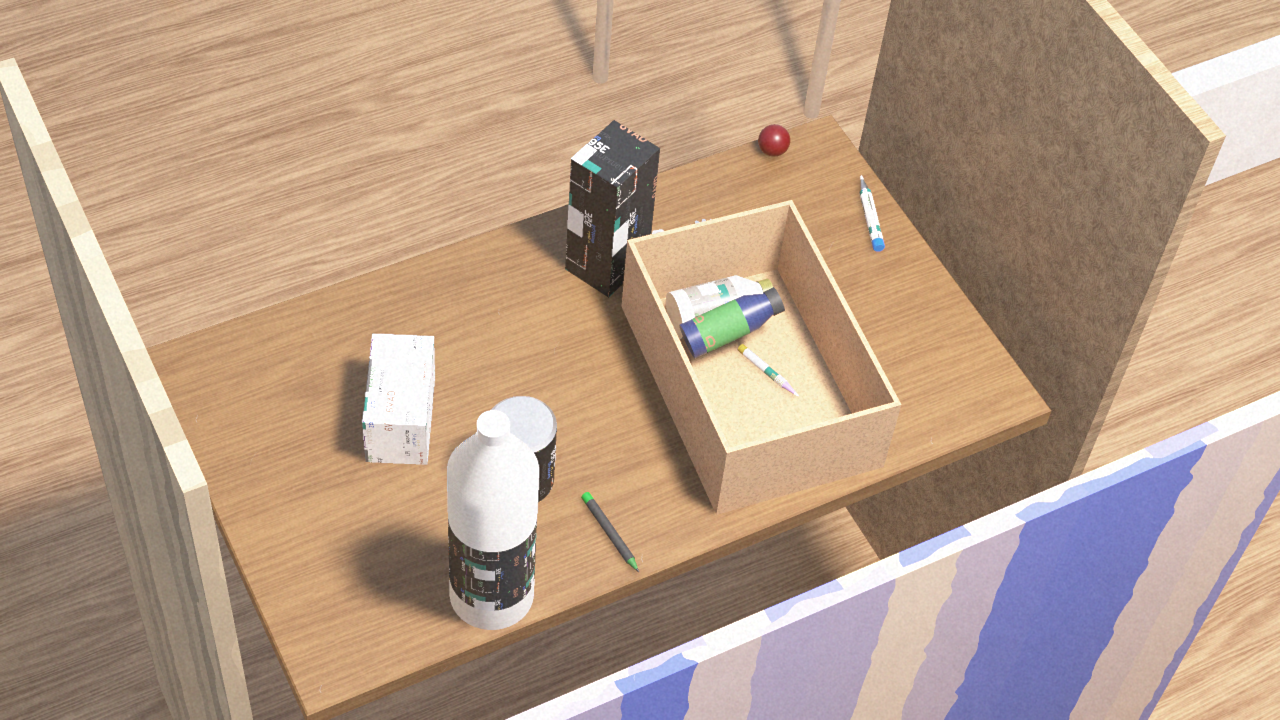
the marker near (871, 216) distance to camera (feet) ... 8
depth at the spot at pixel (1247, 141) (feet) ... 12
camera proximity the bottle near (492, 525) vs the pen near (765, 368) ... bottle
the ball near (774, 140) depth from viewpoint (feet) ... 8
